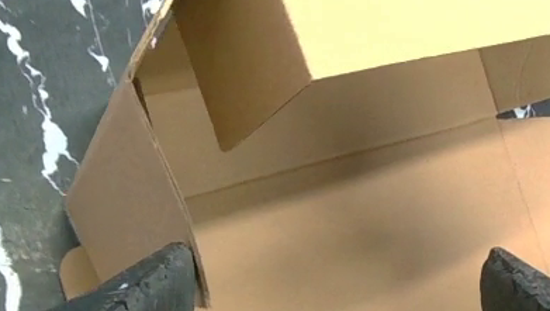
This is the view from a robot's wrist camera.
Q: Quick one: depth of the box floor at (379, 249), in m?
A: approx. 0.37m
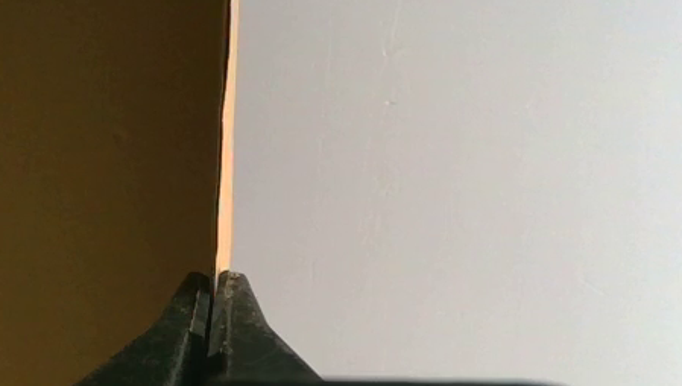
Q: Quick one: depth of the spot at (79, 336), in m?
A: approx. 0.18m
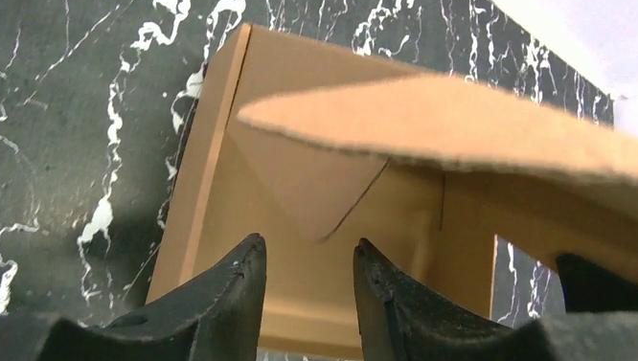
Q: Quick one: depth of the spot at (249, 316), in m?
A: approx. 0.12m
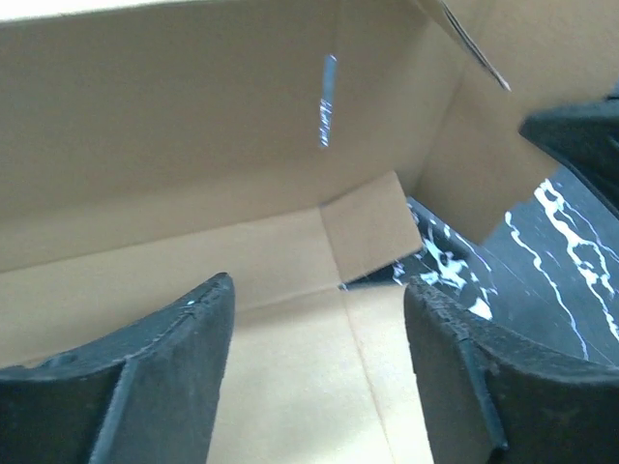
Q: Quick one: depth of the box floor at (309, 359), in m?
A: approx. 0.24m
